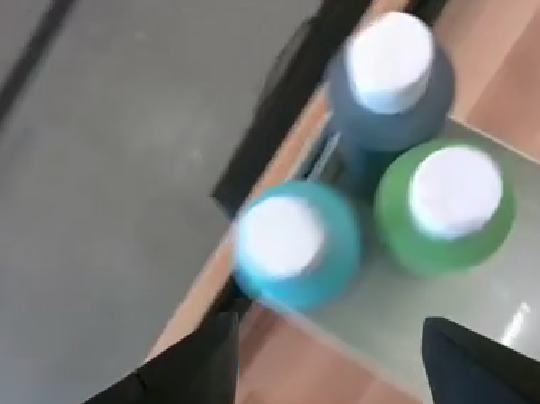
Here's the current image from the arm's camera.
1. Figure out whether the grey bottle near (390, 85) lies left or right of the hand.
Relative to my fingers, the grey bottle near (390, 85) is on my right.
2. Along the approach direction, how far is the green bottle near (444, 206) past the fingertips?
The green bottle near (444, 206) lies ahead of the gripper tips, along the gripper axis, by 4.5 cm.
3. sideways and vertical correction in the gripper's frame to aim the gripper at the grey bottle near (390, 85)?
The sideways and vertical offset from the gripper's axis to the grey bottle near (390, 85) is 2.3 cm right and 5.5 cm up.
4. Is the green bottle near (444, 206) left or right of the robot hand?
The green bottle near (444, 206) is positioned to the gripper's right.
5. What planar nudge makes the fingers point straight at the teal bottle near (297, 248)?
Lining the jaws up with the teal bottle near (297, 248) requires a translation of 0.8 cm left and 0.5 cm up.
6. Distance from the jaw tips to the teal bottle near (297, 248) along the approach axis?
The approach-axis offset between the TCP and the teal bottle near (297, 248) is 4.8 cm.
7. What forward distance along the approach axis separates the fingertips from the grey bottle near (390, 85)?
The forward offset of the grey bottle near (390, 85) from the gripper's fingertips along the gripper's axis is 6.6 cm.
